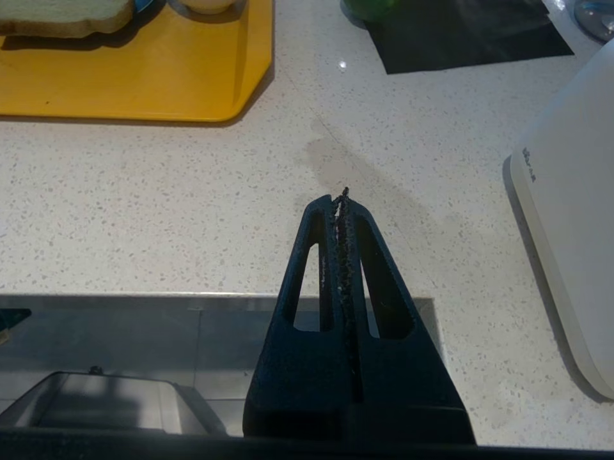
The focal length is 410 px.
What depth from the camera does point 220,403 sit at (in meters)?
1.076

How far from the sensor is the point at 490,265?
0.367m

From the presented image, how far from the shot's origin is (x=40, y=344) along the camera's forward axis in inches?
42.89

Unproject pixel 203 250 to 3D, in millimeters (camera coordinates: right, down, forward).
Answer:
(-87, 17, 344)

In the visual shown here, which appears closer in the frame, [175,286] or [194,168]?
[175,286]

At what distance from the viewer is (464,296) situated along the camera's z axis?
0.350 m

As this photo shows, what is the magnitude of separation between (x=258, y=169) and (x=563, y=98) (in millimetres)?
257

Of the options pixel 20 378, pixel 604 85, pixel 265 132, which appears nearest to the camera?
pixel 604 85

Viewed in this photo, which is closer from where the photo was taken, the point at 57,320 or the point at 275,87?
the point at 275,87

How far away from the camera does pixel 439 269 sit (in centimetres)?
36.0

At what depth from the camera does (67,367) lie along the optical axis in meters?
1.072

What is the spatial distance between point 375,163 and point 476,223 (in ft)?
0.359

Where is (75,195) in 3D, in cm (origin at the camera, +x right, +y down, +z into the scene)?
(-20.3, -3.1, 35.5)

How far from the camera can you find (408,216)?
0.382 meters

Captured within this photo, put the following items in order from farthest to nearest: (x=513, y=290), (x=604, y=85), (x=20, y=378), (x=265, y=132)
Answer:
1. (x=20, y=378)
2. (x=265, y=132)
3. (x=513, y=290)
4. (x=604, y=85)

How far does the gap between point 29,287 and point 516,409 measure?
385mm

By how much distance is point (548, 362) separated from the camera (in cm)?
33.2

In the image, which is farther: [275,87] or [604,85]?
[275,87]

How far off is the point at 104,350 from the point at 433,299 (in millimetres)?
1035

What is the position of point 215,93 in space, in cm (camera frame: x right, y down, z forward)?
(-9.5, -14.2, 42.7)

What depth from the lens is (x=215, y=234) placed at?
1.153 ft

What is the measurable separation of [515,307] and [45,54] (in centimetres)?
52.4

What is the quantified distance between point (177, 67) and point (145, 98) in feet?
0.175
